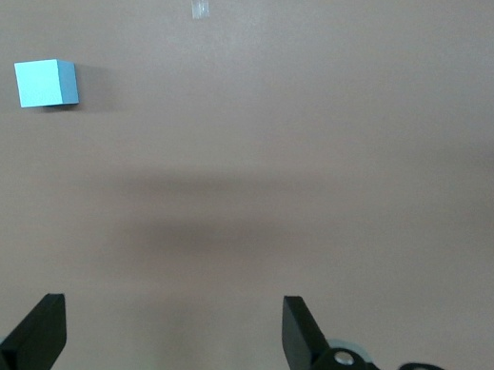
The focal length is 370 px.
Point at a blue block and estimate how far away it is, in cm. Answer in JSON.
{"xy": [47, 83], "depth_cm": 49.9}
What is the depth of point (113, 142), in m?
0.573
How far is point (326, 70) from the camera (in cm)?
53.6
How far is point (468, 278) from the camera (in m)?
0.588
